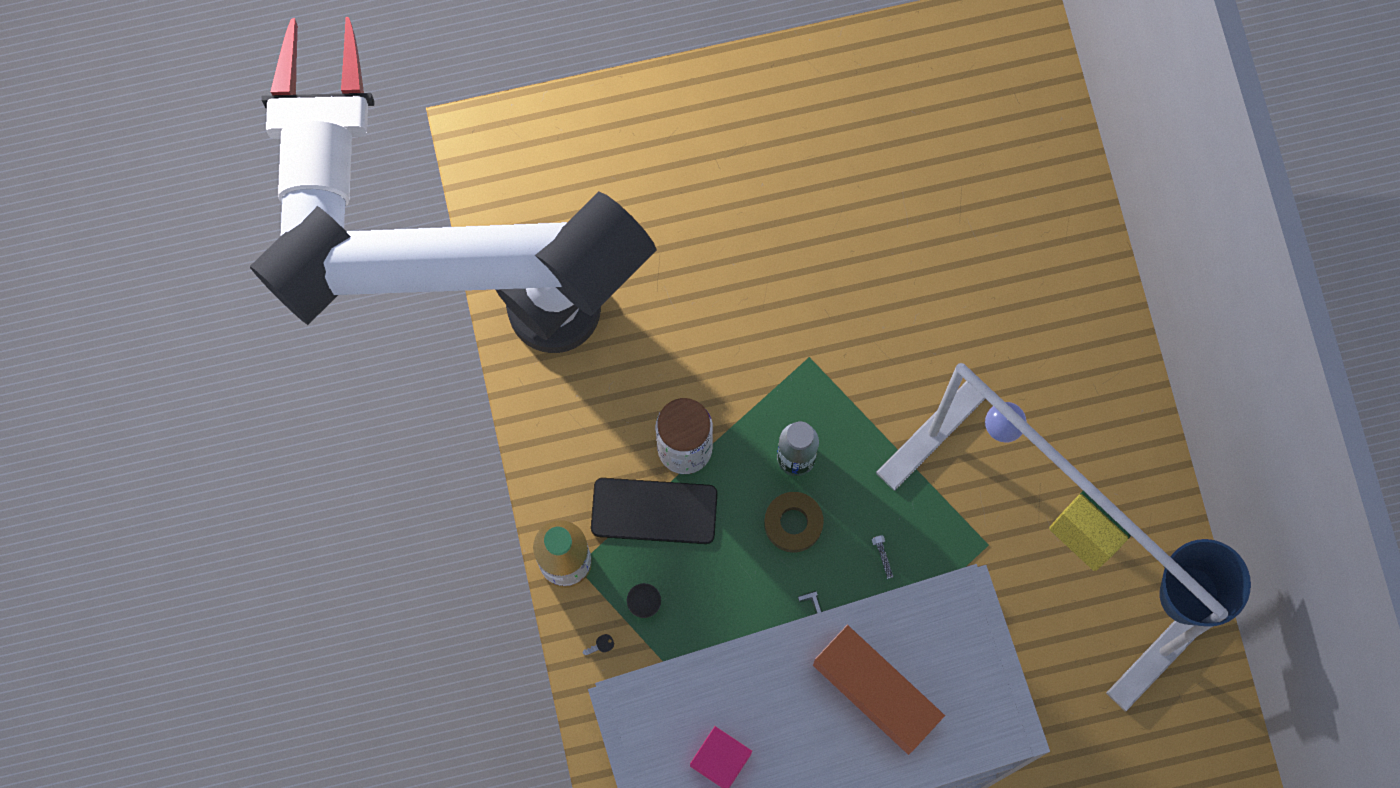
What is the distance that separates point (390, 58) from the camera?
3928 millimetres

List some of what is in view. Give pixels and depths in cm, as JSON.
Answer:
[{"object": "ball", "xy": [1003, 425], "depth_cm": 252.4}, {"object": "key", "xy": [601, 645], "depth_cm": 278.5}]

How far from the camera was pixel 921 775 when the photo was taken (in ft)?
7.144

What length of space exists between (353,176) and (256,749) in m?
0.918

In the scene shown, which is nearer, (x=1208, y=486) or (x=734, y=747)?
(x=734, y=747)

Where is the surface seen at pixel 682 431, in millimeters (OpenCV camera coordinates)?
(-19, 42, 2701)

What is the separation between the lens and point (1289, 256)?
7.489 feet

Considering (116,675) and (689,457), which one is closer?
(689,457)

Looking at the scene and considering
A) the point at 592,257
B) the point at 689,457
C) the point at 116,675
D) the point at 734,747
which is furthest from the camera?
the point at 116,675

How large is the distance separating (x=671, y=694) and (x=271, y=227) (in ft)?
6.148

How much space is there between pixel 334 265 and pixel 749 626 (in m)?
0.679

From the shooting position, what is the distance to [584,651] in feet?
9.133

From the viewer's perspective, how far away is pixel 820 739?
2185 millimetres

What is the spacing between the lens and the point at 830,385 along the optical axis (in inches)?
112.35

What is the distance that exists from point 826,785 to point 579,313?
839mm

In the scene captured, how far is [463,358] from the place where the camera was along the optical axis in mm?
3816

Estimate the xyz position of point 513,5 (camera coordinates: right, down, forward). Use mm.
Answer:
(-303, -632, 3948)

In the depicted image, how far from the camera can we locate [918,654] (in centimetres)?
220.2
